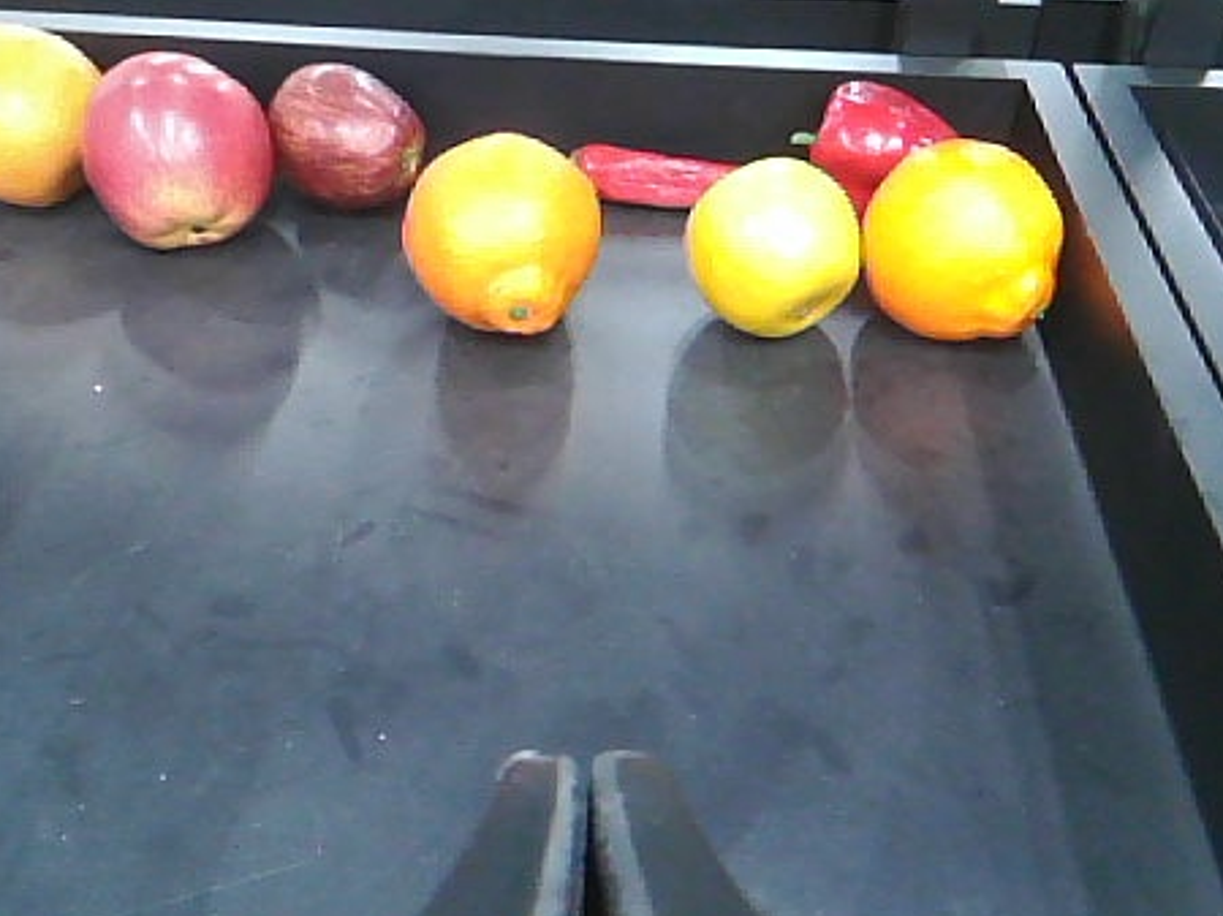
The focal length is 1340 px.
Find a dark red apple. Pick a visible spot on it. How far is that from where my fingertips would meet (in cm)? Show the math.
Where the fingertips would meet: at (599, 856), depth: about 12.0 cm
Dark red apple: at (349, 139), depth: about 70.8 cm
Forward = object depth - fingertip depth = 70.8 - 12.0 = 58.8 cm
Right of the fingertips: about -13.1 cm
Down from the fingertips: about -23.0 cm
Straight-line distance = sqrt(forward^2 + right^2 + down^2) = sqrt(58.8^2 + (-13.1)^2 + (-23.0)^2) = 64.5 cm
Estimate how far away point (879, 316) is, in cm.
68.8
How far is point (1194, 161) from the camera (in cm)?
76.7
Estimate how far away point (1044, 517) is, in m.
0.57
